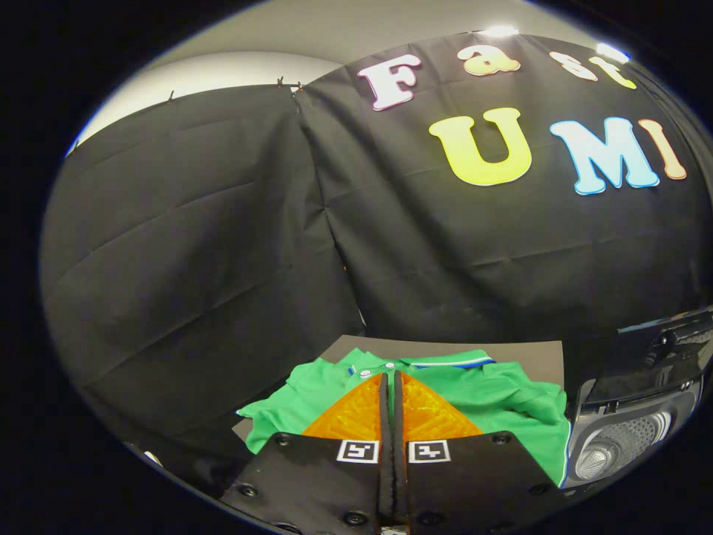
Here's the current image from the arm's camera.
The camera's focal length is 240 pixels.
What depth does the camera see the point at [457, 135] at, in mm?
approximately 677 mm
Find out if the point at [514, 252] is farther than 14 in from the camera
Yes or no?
yes
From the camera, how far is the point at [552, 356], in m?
approximately 0.209 m
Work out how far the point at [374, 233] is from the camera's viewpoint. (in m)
approximately 0.883 m
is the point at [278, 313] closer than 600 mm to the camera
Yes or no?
no
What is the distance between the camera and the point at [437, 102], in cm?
approximately 66.1 cm
